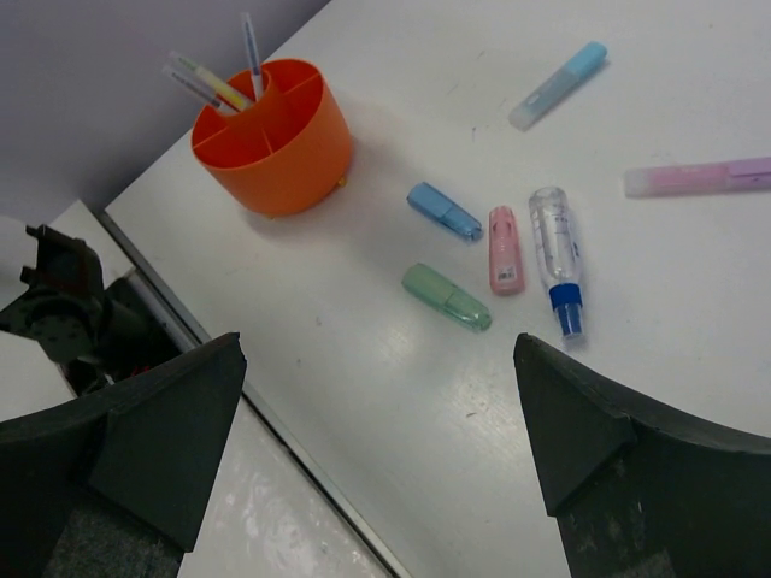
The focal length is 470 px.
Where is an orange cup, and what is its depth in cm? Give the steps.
Pixel: (280, 155)
Edges: (222, 184), (334, 101)
Size in the image = sqrt((334 - 222)**2 + (184 - 101)**2) = 139 px
Real size ~ 13.5 cm
Depth = focal length * real size / size in the image = 470 * 13.5 / 139 = 45.6 cm
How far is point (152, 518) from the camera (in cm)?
9.5
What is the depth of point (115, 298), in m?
0.521
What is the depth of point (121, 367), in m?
0.449
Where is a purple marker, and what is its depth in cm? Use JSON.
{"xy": [751, 174], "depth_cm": 35.9}
